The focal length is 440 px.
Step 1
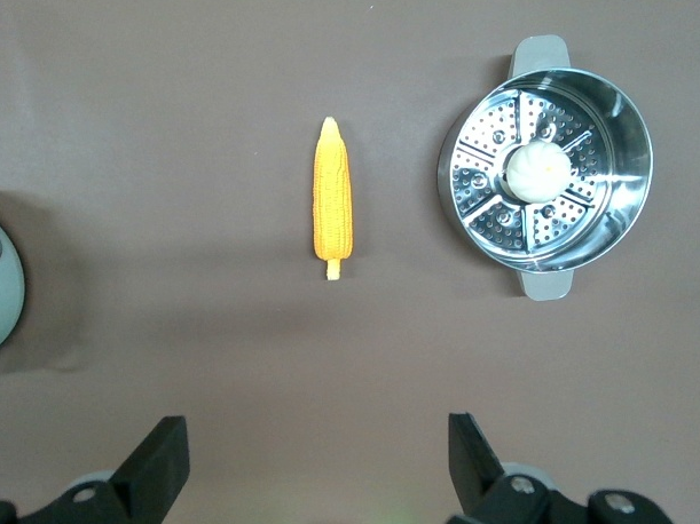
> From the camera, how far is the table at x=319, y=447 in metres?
Roughly 0.665 m
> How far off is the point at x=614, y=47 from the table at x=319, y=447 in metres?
Roughly 0.683 m
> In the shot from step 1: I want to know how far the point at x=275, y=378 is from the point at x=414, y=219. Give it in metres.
Roughly 0.303 m
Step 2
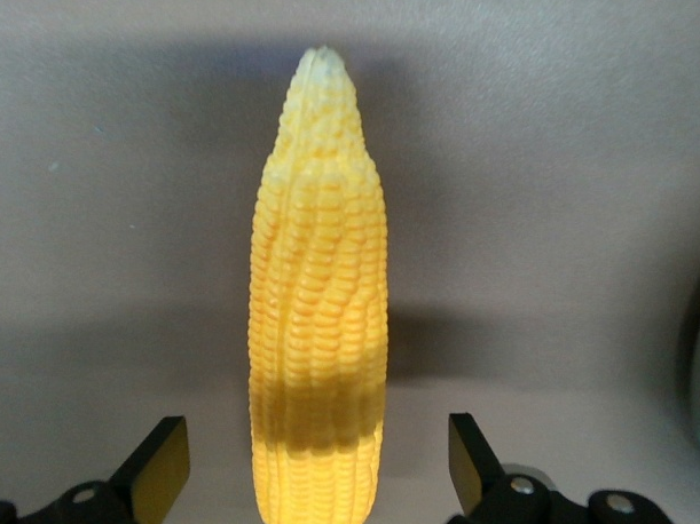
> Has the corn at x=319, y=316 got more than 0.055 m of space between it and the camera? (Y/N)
Y
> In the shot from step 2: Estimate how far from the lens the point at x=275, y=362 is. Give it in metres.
Roughly 0.134 m
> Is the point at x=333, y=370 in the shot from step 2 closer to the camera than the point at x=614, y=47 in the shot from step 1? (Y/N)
Y
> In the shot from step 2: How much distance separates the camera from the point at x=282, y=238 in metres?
Roughly 0.124 m
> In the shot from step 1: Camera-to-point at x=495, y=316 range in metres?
Roughly 0.628 m
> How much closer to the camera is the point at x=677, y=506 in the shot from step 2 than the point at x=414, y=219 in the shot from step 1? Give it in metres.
0.399 m
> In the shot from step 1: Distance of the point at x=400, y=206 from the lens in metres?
Roughly 0.600 m
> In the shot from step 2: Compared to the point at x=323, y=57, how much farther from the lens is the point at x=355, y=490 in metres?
Roughly 0.031 m
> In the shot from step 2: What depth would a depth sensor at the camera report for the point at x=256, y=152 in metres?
Roughly 0.148 m
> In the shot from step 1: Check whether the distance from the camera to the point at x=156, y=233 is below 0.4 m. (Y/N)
N
